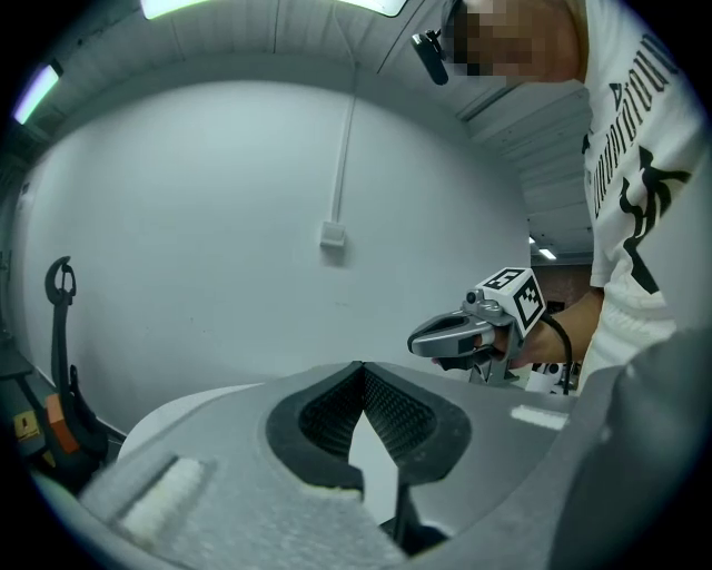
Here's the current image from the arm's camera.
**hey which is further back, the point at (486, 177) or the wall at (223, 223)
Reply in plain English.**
The point at (486, 177) is deeper.

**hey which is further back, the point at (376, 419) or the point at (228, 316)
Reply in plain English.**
The point at (228, 316) is deeper.

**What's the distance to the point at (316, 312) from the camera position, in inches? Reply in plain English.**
About 25.0 inches from the camera.

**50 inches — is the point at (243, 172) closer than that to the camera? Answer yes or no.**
Yes.

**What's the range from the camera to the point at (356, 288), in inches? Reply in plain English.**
The camera is 27.0 inches from the point at (356, 288).

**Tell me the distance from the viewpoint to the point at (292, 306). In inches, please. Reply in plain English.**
Estimated at 23.8 inches.

